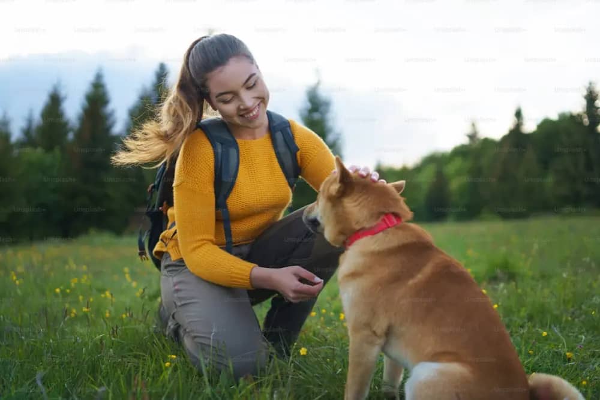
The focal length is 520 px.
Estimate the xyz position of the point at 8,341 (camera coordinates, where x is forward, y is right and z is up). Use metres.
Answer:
(3.63, -2.03, -0.99)

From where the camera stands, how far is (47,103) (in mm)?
28125

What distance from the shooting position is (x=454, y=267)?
2727 mm

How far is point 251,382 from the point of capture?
2977 millimetres

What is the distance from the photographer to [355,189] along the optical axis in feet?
9.74

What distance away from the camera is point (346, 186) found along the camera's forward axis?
2.96m

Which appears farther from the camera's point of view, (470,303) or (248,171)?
(248,171)

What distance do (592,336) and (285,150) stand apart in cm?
276

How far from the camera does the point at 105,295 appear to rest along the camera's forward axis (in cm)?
535

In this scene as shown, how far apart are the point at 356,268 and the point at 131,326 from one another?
2.02 meters

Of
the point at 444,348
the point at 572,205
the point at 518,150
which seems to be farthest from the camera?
the point at 518,150

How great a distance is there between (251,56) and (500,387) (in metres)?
2.49

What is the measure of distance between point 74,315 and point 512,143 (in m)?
41.6

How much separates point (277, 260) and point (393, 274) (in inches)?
46.4

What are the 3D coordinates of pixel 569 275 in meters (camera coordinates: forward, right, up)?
(5.66, 2.92, -0.82)

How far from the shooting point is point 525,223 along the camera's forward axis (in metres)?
17.9

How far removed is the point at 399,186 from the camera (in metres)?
3.28

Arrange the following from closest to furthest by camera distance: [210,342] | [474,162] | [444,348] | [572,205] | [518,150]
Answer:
[444,348], [210,342], [572,205], [518,150], [474,162]

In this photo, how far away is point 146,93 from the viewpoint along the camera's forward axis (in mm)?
25562

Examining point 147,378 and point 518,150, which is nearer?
point 147,378

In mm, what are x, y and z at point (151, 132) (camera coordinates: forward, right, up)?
(3607, -1028, 465)

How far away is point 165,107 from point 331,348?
2.01m

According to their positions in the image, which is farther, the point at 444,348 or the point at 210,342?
the point at 210,342
